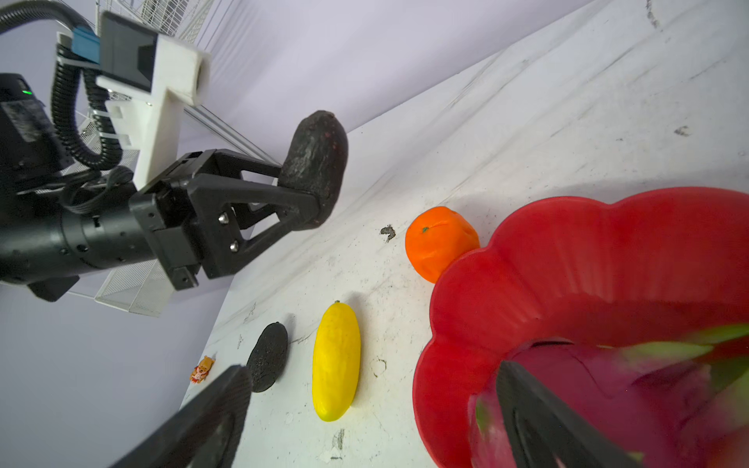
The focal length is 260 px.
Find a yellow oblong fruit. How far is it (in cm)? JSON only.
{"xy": [336, 356], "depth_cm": 30.1}
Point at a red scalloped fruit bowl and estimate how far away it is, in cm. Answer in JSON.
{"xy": [630, 272], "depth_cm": 19.2}
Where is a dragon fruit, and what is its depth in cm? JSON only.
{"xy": [664, 398], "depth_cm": 12.8}
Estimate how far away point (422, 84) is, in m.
0.513
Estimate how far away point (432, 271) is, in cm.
26.1
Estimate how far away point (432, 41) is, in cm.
44.5
